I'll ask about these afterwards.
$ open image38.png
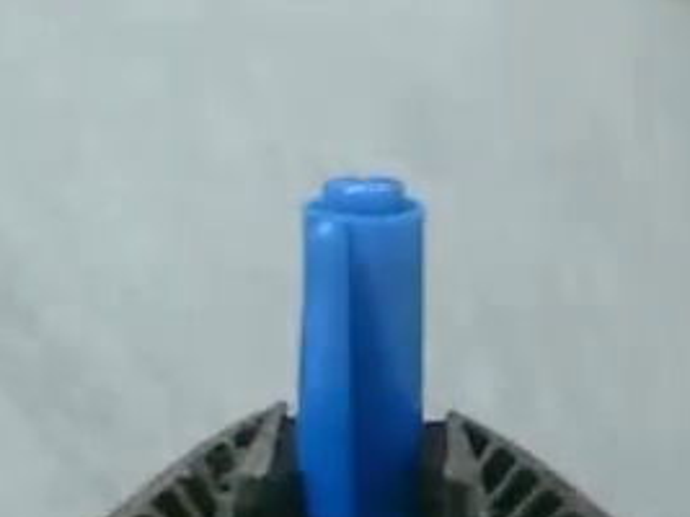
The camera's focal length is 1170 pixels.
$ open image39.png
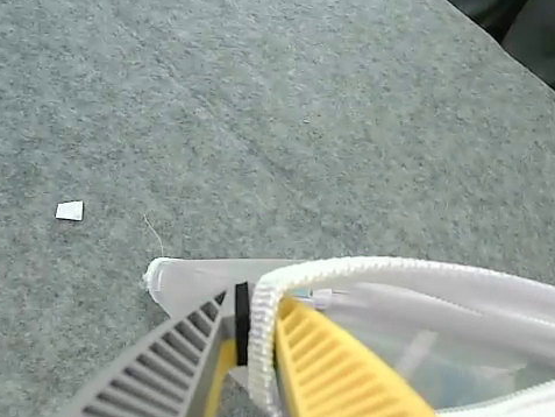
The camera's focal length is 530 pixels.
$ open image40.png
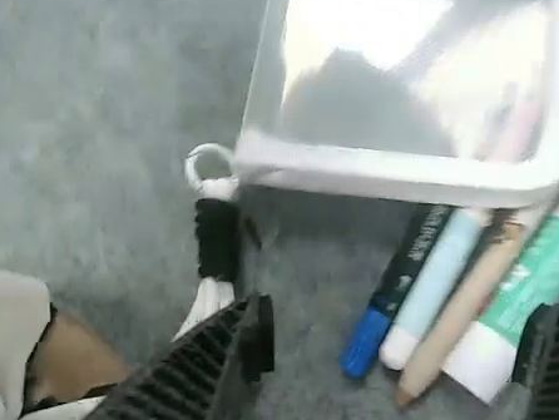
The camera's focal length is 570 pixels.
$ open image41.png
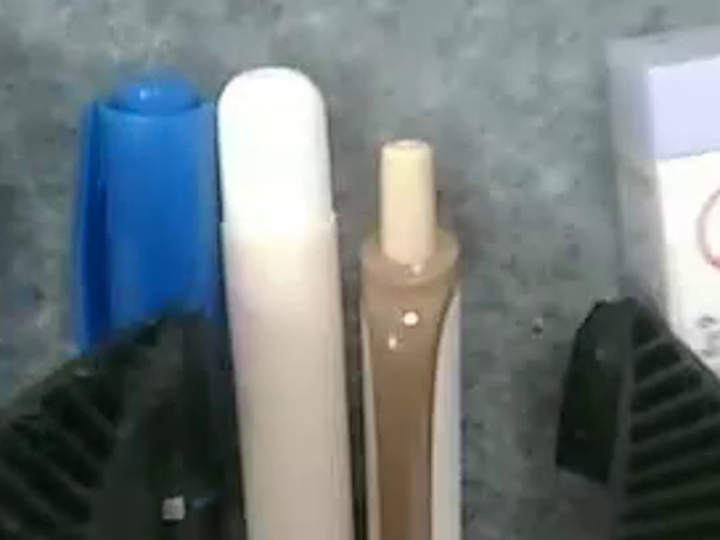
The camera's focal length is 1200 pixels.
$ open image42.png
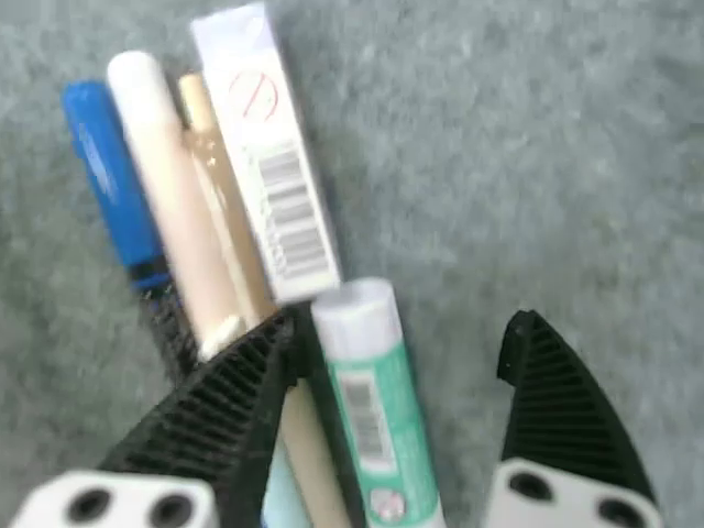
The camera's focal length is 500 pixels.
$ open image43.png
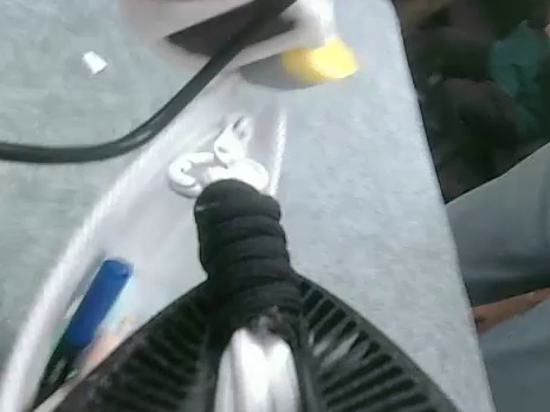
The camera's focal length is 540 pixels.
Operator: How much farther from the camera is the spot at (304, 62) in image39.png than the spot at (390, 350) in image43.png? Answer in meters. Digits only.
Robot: 0.316
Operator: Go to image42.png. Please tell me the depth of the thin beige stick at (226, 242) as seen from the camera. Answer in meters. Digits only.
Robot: 0.110
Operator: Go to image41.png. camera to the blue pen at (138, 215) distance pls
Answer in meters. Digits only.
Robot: 0.119
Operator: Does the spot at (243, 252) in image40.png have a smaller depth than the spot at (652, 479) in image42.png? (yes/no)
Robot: No.
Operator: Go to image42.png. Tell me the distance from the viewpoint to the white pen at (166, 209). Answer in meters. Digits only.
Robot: 0.108
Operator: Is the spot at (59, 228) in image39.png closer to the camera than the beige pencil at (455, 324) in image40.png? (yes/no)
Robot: No.
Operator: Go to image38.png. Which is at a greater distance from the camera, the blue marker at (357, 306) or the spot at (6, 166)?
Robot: spot at (6, 166)
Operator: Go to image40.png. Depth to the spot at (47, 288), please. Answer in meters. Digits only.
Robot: 0.239
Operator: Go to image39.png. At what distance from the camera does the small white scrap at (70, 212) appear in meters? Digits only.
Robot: 0.308
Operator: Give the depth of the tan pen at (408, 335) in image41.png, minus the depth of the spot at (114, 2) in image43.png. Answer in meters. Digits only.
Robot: -0.322
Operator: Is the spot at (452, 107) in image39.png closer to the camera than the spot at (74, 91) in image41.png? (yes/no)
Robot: No.
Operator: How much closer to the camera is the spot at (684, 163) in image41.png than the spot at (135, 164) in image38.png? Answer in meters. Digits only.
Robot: 0.358
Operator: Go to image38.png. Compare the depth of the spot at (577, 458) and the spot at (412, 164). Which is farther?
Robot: spot at (412, 164)
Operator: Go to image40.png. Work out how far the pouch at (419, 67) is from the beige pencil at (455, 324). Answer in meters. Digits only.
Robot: 0.101
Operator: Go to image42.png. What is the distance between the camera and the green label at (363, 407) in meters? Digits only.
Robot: 0.113
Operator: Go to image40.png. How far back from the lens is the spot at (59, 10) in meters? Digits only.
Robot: 0.278
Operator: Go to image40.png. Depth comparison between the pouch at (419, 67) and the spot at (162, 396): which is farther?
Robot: pouch at (419, 67)
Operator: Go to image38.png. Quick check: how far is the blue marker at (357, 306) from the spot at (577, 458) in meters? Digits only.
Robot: 0.261
